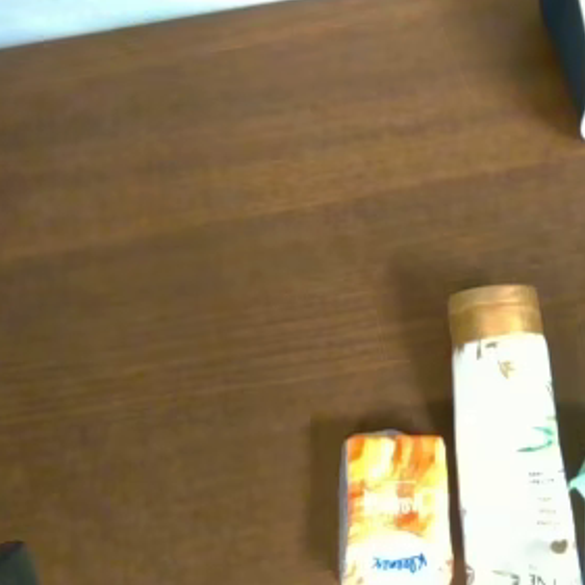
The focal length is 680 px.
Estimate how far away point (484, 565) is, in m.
0.33
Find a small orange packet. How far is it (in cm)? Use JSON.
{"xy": [398, 561], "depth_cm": 33.3}
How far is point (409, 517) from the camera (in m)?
0.34
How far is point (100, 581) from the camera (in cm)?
35.2
